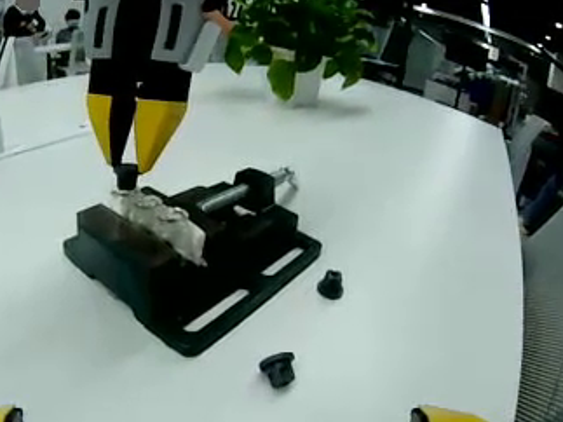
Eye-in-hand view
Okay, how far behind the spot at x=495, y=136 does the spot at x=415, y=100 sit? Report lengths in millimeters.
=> 282
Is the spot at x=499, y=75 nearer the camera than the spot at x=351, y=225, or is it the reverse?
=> spot at x=351, y=225
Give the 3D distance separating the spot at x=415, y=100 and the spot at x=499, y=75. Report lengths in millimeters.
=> 3796
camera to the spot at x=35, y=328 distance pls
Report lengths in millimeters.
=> 168
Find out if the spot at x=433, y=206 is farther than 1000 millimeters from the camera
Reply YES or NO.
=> NO
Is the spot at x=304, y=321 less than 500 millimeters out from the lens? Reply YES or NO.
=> YES
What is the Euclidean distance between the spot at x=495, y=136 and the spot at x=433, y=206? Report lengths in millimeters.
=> 1099
